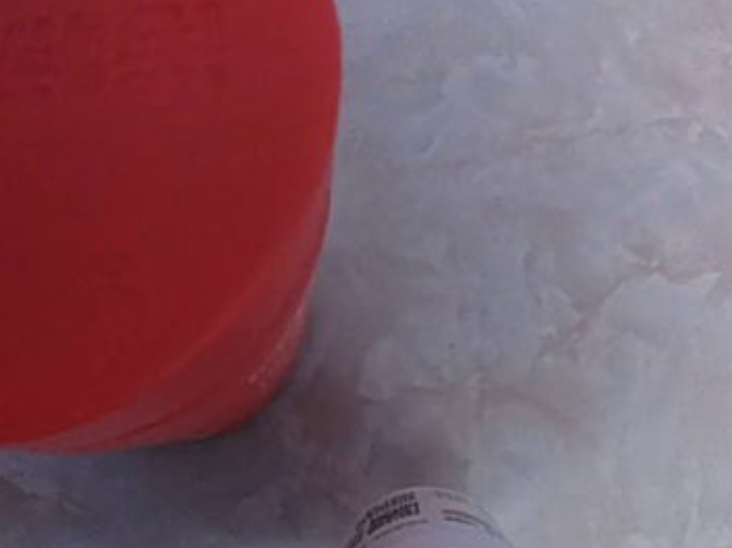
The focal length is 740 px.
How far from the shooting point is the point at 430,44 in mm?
170

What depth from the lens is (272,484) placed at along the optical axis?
0.145m

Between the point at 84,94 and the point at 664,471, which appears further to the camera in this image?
the point at 664,471

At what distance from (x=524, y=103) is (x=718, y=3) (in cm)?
7.5

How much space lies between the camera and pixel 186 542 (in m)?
0.140

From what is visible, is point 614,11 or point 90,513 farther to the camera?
point 614,11

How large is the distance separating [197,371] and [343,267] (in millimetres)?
107

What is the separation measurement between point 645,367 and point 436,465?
53mm

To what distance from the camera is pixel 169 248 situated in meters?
0.046

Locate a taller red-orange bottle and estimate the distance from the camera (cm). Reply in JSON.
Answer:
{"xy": [44, 123], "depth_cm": 4.6}

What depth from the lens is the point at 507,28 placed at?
0.570ft

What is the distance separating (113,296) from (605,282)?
5.39 inches

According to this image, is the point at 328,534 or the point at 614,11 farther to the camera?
the point at 614,11

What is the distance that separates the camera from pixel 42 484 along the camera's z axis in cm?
13.9

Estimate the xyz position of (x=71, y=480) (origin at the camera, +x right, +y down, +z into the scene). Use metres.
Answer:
(-0.061, 0.042, 0.140)

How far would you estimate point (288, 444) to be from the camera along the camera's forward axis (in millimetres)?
147

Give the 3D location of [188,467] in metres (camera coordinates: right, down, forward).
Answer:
(-0.036, 0.039, 0.144)

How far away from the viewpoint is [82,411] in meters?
0.043
